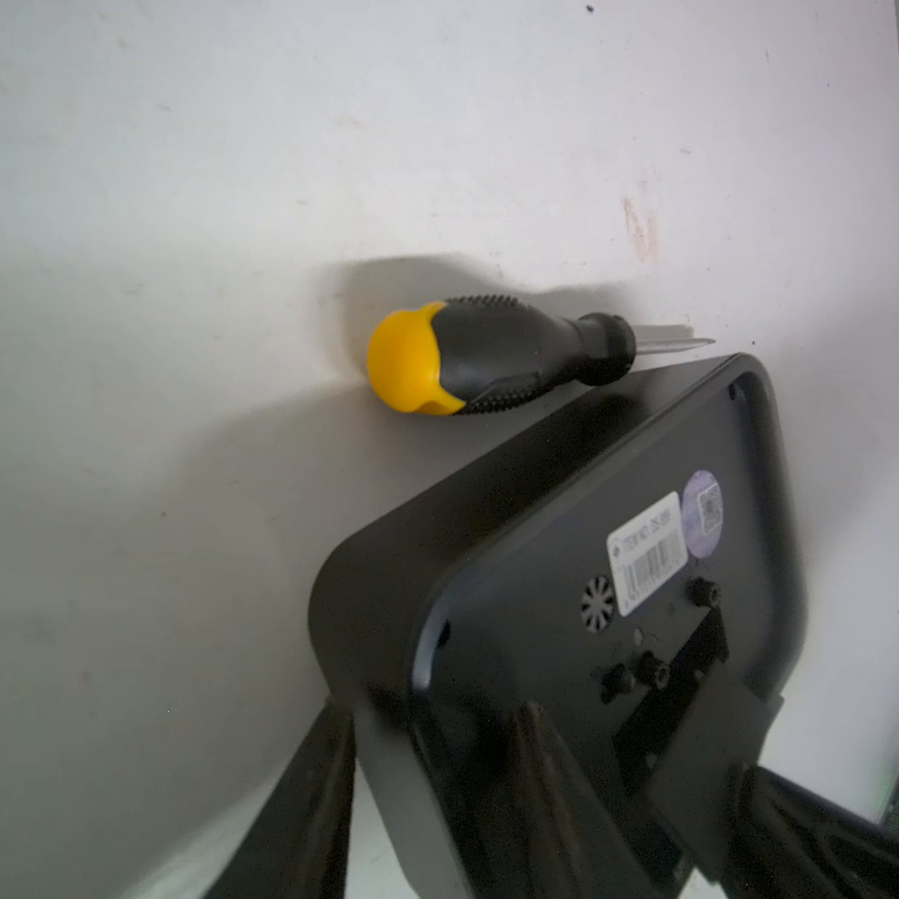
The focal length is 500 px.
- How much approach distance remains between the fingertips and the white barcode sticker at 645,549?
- 4.0 centimeters from the fingertips.
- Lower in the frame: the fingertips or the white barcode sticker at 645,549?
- The fingertips are lower in the frame.
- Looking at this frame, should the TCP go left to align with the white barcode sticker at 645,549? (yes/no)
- no
